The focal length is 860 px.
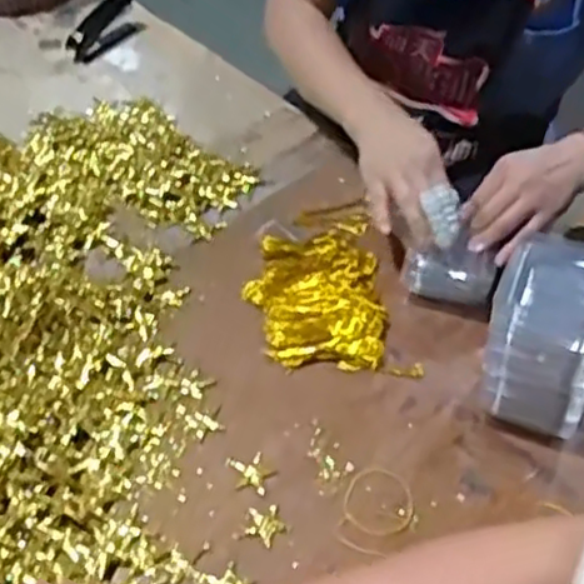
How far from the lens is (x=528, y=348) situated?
0.62m

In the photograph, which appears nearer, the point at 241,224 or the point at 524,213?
the point at 524,213

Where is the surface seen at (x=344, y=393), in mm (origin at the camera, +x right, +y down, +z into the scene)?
(45, 86, 725)

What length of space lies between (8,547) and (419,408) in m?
0.33

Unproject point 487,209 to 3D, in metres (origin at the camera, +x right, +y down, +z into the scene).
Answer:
(0.176, -0.075, 0.767)

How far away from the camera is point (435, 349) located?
2.503 ft

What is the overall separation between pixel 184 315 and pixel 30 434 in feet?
0.58

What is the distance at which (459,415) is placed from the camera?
711 mm

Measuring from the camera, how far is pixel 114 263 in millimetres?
814

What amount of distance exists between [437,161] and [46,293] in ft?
1.21

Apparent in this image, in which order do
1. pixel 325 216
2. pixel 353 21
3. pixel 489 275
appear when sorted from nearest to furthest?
1. pixel 489 275
2. pixel 325 216
3. pixel 353 21

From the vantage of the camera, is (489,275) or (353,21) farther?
(353,21)

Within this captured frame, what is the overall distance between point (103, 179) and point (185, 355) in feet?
0.78

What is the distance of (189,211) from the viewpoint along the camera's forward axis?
85.9cm

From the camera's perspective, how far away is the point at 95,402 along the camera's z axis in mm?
702

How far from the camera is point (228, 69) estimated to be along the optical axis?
3.391ft

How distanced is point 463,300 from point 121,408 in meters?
0.31

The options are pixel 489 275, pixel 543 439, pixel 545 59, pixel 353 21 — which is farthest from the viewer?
pixel 353 21

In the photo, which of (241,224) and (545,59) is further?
(545,59)

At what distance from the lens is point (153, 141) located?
91.1 cm

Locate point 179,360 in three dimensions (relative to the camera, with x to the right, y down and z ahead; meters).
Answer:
(-0.097, 0.059, 0.743)

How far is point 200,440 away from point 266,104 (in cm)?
44.5

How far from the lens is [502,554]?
1.363 feet
